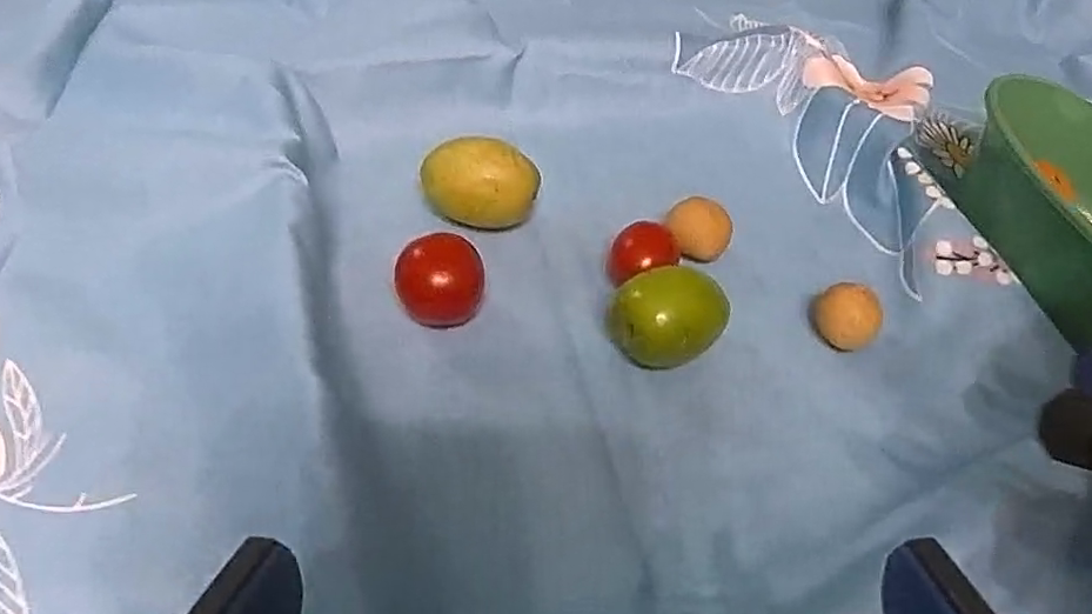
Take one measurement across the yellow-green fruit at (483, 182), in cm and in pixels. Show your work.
True span ≈ 4.6 cm
Endpoints: (420, 167), (536, 195)
Span in pixels = √((536 − 420)² + (195 − 167)²) = 119 px
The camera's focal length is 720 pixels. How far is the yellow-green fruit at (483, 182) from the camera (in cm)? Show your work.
Depth = focal length × true span ÷ span in pixels = 720 × 4.6 ÷ 119 = 27.8 cm
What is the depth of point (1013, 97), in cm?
33.9
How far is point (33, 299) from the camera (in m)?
0.205
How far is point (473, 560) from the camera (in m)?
0.195
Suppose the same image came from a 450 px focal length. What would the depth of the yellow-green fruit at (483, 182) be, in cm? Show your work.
Depth = focal length × true span ÷ span in pixels = 450 × 4.6 ÷ 119 = 17.4 cm
